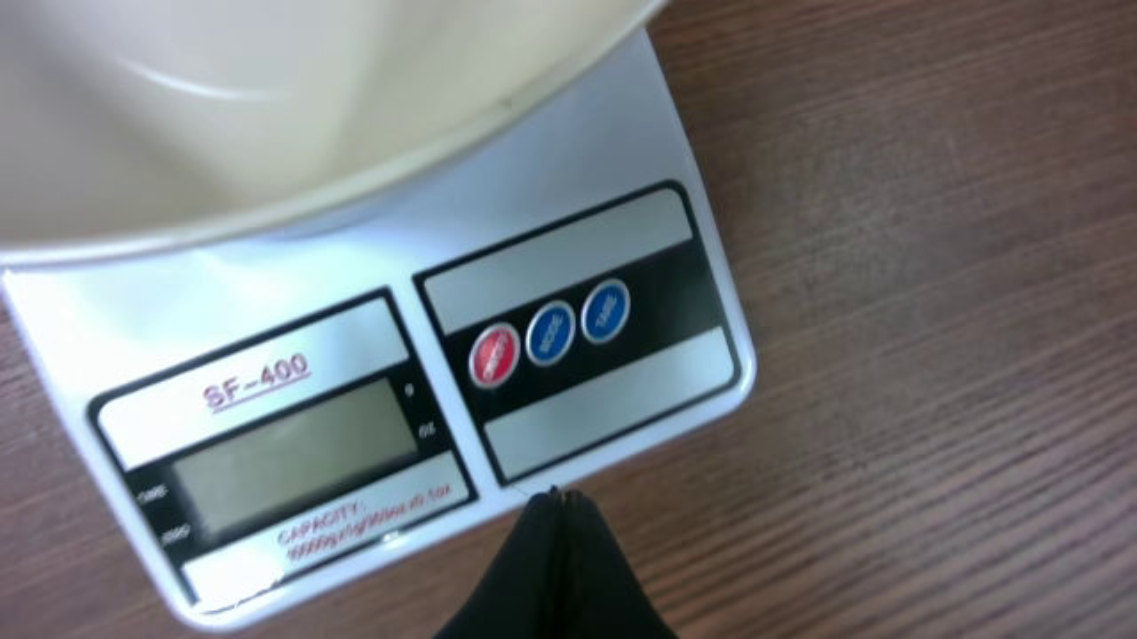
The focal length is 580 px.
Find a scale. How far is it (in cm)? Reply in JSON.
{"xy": [329, 382], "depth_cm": 13.0}
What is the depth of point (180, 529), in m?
0.13
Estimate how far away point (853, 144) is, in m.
0.17
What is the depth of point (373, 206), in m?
0.13
